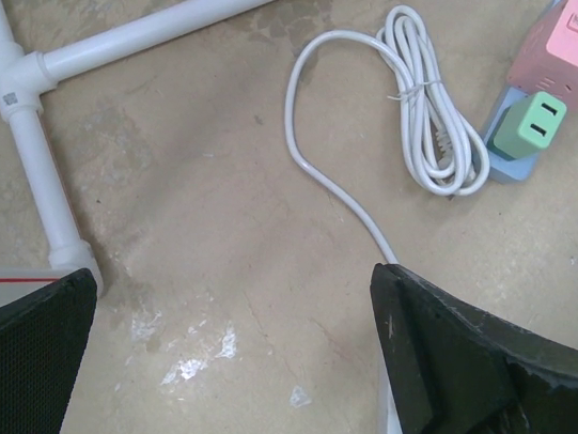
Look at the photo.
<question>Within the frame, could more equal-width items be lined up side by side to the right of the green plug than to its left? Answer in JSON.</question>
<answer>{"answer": "no"}</answer>
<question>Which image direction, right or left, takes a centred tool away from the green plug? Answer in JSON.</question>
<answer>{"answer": "left"}</answer>
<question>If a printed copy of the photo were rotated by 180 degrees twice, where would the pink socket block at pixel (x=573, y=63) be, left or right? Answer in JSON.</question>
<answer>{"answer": "right"}</answer>
